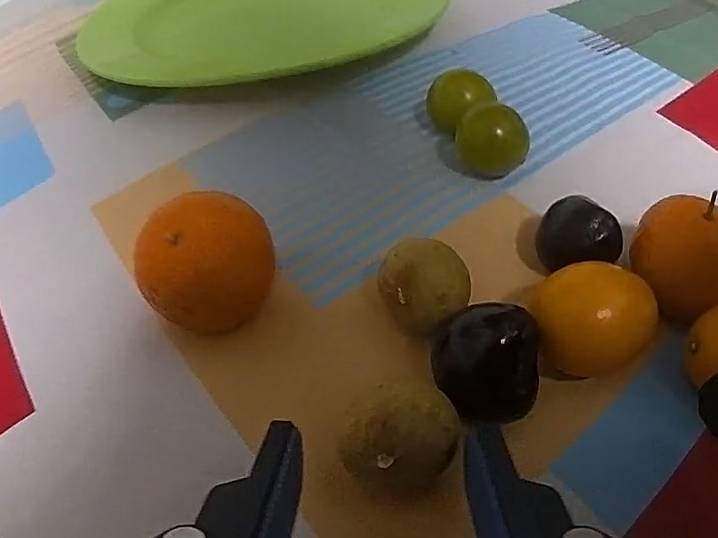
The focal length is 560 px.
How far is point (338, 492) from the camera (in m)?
0.133
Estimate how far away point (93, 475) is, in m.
0.133
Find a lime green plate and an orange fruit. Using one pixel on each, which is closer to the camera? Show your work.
Lime green plate: at (254, 12), depth ≈ 30.1 cm
Orange fruit: at (204, 266), depth ≈ 14.2 cm
Compare the depths: 14.2 < 30.1
Answer: orange fruit
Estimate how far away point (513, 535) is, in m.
0.082
